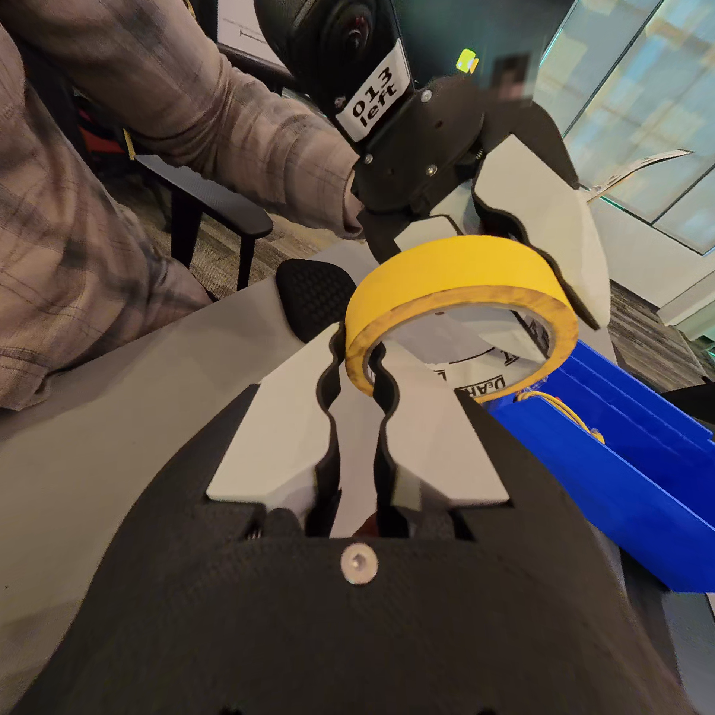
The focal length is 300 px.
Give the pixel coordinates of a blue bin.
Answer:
(619, 445)

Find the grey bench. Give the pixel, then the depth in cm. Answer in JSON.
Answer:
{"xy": [116, 406], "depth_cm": 25.9}

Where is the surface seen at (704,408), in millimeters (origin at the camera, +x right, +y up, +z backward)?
(1049, -154, -907)

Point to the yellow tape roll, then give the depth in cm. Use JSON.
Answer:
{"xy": [456, 270], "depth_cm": 9.9}

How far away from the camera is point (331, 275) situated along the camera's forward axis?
18.87 inches

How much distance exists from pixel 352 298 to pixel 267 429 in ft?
0.232

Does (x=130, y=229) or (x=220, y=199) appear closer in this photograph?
(x=130, y=229)

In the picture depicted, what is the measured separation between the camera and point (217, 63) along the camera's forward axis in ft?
0.937

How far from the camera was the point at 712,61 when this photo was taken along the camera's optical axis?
2.926 metres

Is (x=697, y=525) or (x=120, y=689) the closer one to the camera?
(x=120, y=689)

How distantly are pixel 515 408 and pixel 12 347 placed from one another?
0.446 m

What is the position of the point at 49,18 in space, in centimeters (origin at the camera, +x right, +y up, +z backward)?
(-21.8, 24.0, -21.3)

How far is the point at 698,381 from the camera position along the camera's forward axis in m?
3.018

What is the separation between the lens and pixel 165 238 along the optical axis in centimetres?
151.1

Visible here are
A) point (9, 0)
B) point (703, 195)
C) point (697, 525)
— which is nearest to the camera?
point (9, 0)

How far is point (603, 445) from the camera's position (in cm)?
30.5

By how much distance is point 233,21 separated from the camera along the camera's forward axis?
1.452 feet

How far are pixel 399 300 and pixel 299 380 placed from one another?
0.043 meters

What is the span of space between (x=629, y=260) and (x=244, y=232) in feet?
17.205

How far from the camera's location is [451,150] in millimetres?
146
